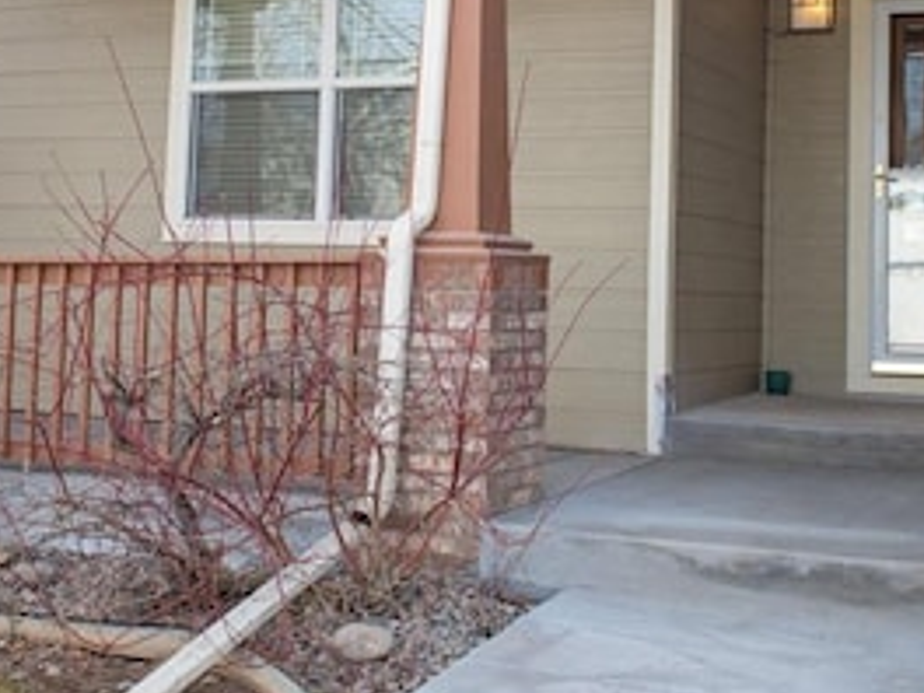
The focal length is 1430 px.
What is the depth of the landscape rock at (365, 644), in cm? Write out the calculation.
Edges: (327, 641), (395, 641)
Physical size: about 18.4 cm
Size in pixels = 395 - 327 = 68 px
Depth = focal length * physical size / size in pixels = 1430 * 18.4 / 68 = 386.9 cm
